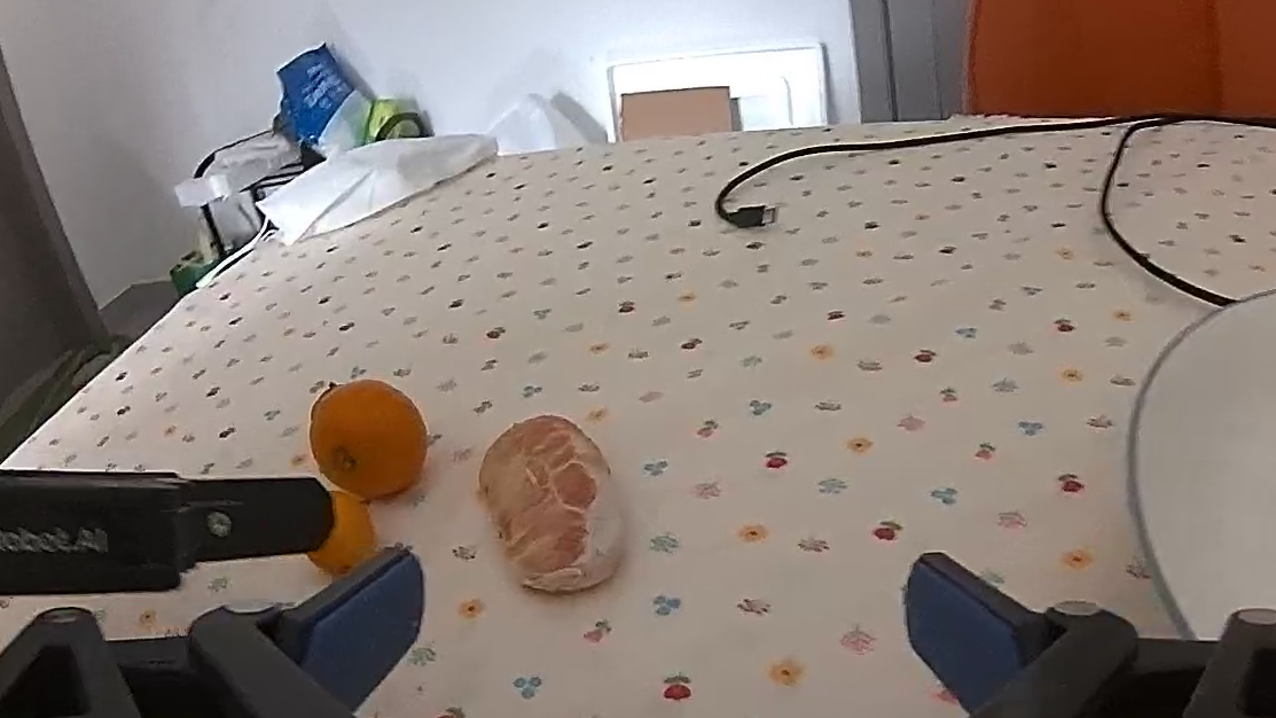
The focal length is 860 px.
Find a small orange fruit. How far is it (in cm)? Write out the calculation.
Location: (366, 428)
Edges: (352, 382), (386, 497)
Size in the image = sqrt((386 - 352)**2 + (497 - 382)**2) = 120 px
Physical size ~ 3.9 cm
Distance from the camera = focal length * physical size / size in the image = 860 * 3.9 / 120 = 27.9 cm
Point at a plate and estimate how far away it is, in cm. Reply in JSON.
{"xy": [1265, 407], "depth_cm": 20.3}
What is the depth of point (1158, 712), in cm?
7.5
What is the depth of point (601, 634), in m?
0.213
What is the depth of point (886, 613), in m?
0.202
